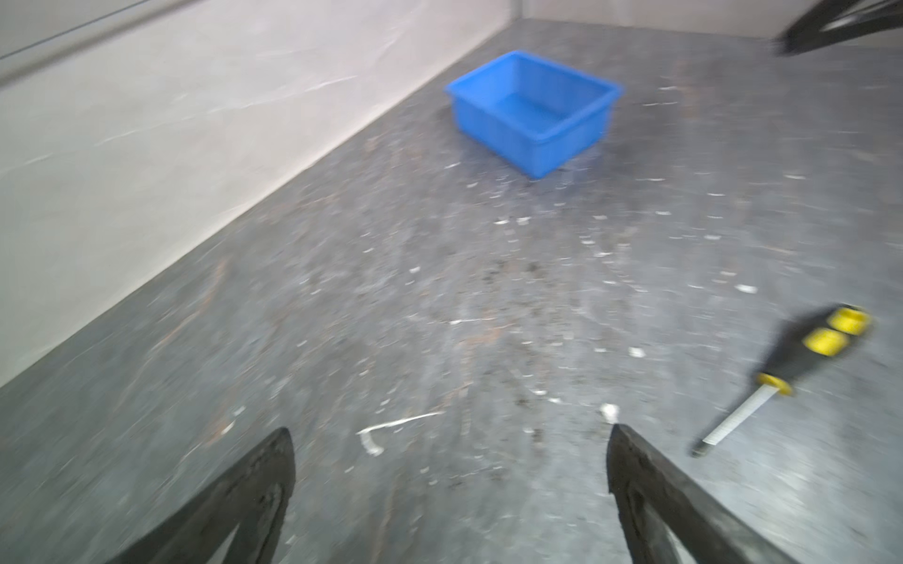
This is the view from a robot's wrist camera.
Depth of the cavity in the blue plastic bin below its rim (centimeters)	5.6
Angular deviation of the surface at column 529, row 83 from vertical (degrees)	8
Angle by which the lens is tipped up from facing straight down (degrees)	38
